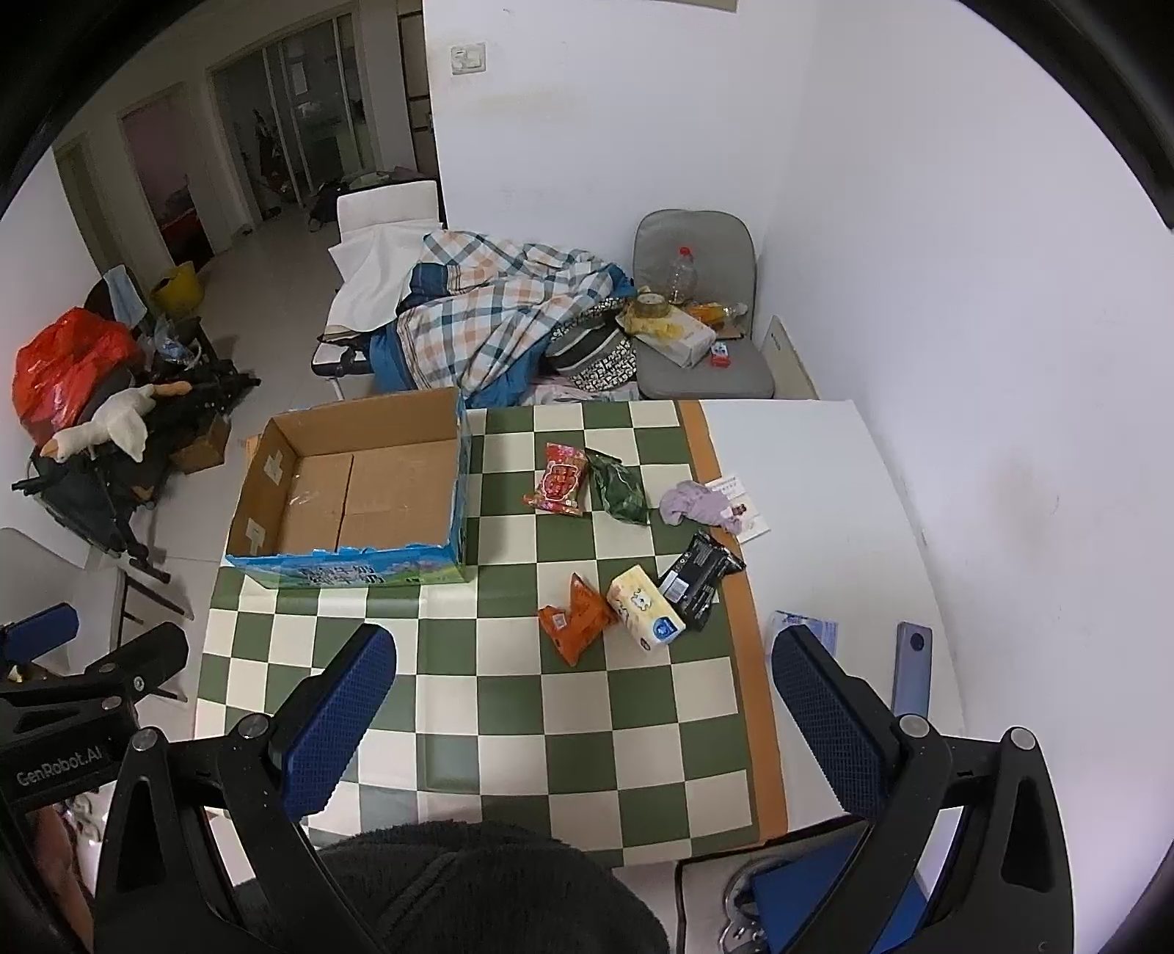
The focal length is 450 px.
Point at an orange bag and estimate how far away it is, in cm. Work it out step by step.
Location: (577, 621)
Edge pixels: (552, 642), (600, 592)
Apparent size = sqrt((600 - 552)**2 + (642 - 592)**2) = 69 px
Actual size ~ 8.3 cm
Distance = focal length * actual size / apparent size = 450 * 8.3 / 69 = 54.1 cm
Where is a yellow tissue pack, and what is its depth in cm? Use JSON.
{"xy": [645, 607], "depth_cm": 50.9}
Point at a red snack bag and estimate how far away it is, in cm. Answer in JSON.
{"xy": [560, 480], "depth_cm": 63.6}
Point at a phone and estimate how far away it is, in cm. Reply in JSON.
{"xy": [912, 665], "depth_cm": 51.2}
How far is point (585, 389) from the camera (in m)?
1.29
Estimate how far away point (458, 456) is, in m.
0.56
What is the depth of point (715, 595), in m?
0.58
